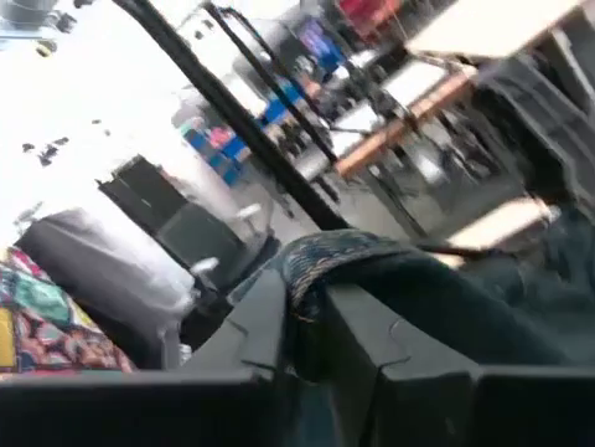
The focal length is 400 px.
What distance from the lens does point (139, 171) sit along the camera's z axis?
3.29 meters

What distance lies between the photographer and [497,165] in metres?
2.60

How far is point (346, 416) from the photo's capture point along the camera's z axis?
0.266ft

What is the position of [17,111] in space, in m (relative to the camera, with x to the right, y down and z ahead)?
(-2.401, -0.966, 3.223)

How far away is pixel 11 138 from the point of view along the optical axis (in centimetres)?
315.3

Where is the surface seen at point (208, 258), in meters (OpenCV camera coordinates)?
(-0.667, 0.265, 2.969)

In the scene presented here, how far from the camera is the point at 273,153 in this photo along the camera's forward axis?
28.75 inches

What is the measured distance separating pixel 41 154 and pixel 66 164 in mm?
223

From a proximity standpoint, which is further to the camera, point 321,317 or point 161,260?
point 161,260

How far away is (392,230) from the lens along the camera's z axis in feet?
7.92

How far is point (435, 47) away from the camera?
2579mm

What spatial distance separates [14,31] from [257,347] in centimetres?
415.8

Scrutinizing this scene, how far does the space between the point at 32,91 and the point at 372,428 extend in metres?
4.20

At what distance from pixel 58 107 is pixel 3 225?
4.083 feet

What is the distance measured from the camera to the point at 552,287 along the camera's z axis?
26.82 inches

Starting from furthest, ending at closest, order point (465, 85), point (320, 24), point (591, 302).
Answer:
point (320, 24) > point (465, 85) > point (591, 302)

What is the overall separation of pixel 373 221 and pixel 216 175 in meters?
2.41

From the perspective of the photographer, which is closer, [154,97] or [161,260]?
[161,260]

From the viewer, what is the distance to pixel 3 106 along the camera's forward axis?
3121mm

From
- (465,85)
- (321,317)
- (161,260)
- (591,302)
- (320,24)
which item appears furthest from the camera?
(320,24)

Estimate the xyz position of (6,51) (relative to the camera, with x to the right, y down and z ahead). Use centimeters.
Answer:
(-244.5, -144.8, 314.2)

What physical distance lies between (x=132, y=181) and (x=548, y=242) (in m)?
3.09

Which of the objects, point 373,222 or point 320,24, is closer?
point 373,222
